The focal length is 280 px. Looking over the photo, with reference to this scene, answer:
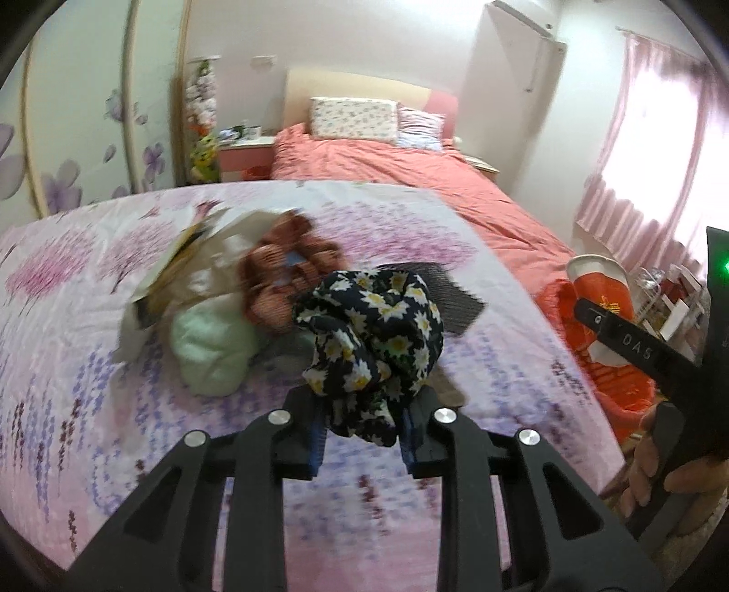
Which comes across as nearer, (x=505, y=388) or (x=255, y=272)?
(x=255, y=272)

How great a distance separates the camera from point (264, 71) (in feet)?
4.936

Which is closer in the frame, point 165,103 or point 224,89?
point 165,103

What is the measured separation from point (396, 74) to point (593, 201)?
2.058 m

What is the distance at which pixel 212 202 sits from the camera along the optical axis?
0.387 m

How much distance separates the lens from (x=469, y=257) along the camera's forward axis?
0.380 metres

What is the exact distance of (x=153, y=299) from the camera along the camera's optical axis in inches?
6.02

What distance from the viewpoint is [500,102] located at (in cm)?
206.6

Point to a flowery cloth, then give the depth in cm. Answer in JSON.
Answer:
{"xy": [378, 337], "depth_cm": 8.7}

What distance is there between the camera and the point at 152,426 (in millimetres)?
145

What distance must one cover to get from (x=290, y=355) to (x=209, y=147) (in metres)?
2.135

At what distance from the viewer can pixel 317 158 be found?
1398mm

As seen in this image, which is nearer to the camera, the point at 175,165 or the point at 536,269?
the point at 536,269

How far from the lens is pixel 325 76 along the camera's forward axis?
1620 mm

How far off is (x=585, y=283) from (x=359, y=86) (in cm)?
225.7

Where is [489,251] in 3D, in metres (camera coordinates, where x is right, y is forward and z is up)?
(0.195, 0.408, 0.075)

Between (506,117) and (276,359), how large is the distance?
10.332 ft

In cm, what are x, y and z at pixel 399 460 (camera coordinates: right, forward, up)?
(2.4, 17.0, -11.1)
